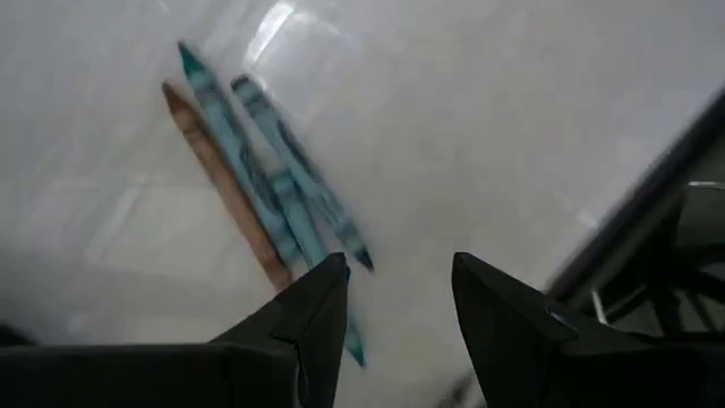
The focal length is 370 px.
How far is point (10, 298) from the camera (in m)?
0.143
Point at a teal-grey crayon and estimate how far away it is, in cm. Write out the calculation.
Pixel: (247, 91)
Edge pixels: (239, 78), (370, 269)
Size in pixels = √((370 − 239)² + (269 − 78)²) = 232 px
True size ≈ 8.5 cm
Depth = focal length × true size ÷ size in pixels = 370 × 8.5 ÷ 232 = 13.6 cm
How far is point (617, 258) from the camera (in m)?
0.147
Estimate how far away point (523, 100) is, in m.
0.133
